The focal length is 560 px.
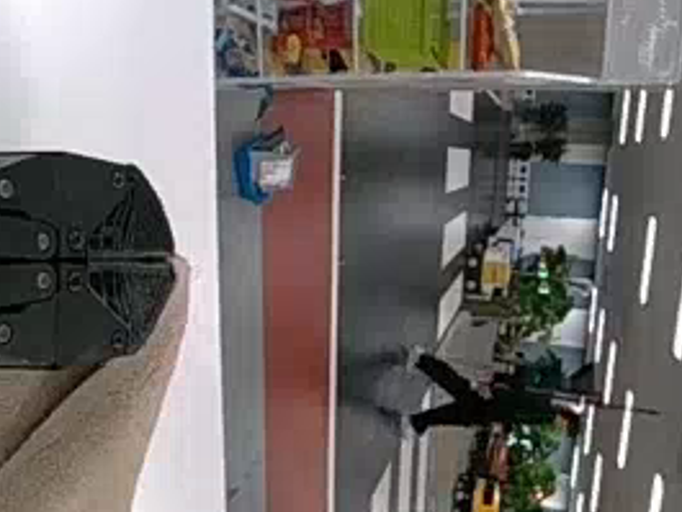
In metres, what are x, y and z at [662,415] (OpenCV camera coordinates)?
(3.698, 1.834, 6.215)

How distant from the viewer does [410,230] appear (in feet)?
16.75

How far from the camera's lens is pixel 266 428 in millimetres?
2618

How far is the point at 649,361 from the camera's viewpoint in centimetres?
710.2

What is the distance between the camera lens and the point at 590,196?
12.46 m

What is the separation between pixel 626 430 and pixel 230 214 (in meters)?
7.76

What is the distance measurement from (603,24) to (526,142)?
11554mm

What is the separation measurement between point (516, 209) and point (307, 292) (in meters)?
10.88

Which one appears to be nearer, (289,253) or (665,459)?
(289,253)

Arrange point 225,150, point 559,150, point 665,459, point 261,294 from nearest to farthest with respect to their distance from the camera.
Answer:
point 225,150 < point 261,294 < point 665,459 < point 559,150

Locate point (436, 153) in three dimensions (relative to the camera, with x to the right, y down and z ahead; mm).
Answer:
(1020, -1098, 5918)

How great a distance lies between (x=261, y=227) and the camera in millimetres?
2426

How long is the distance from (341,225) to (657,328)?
5.45 meters

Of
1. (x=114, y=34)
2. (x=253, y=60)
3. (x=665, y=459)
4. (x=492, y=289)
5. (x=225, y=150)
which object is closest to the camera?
(x=114, y=34)

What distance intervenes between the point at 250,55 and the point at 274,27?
0.13 meters

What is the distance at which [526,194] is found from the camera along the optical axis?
42.066 ft

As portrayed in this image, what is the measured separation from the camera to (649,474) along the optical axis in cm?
655.0

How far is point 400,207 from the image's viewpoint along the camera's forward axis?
15.459 feet

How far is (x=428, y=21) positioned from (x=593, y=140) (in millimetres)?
12326

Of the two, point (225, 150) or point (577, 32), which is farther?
point (225, 150)

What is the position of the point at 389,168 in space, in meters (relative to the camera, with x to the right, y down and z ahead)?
(0.380, -0.673, 4.285)

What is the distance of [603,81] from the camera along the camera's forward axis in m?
1.46
